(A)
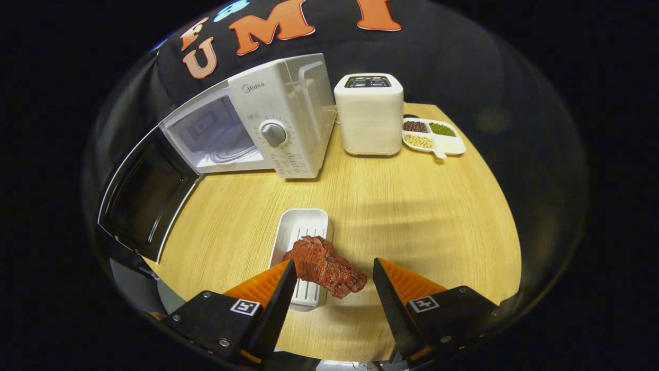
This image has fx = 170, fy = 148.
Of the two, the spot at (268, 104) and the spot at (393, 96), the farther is the spot at (393, 96).
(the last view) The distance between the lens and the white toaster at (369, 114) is 10.6 inches.
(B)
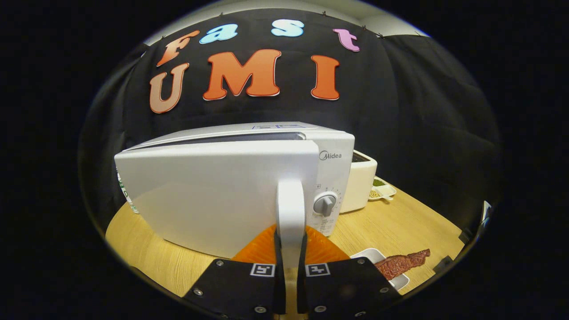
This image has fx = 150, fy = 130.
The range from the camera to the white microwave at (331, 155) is 6.7 inches.
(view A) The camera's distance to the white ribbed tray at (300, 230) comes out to 10.0 inches.
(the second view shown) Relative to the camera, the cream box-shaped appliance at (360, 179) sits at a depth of 12.0 inches.
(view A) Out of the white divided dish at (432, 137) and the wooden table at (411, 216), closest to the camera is the wooden table.
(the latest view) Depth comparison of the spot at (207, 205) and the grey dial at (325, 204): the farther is the grey dial at (325, 204).
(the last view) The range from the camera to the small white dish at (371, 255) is 7.5 inches.
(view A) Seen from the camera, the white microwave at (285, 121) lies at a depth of 8.8 inches.
